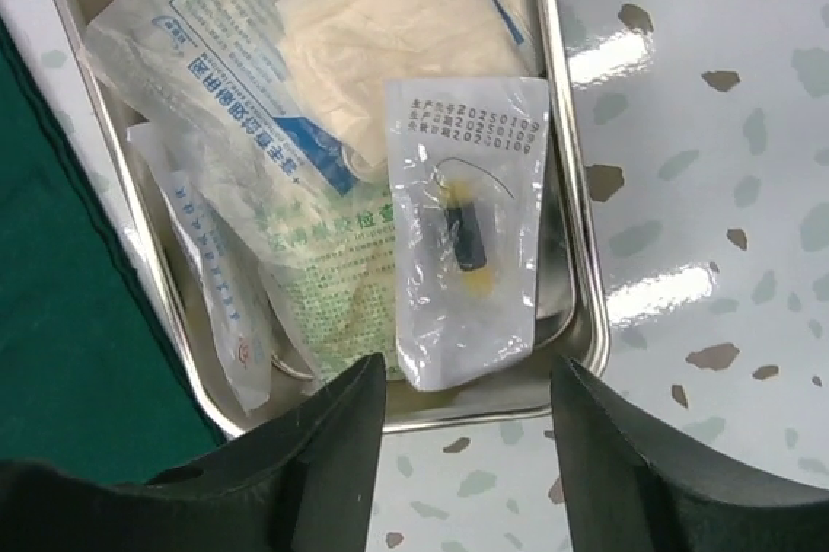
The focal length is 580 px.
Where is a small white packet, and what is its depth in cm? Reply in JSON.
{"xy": [465, 137], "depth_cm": 18.8}
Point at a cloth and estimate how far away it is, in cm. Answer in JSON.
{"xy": [388, 10], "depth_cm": 17.4}
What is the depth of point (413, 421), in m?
0.217
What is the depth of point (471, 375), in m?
0.224
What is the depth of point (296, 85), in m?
0.184
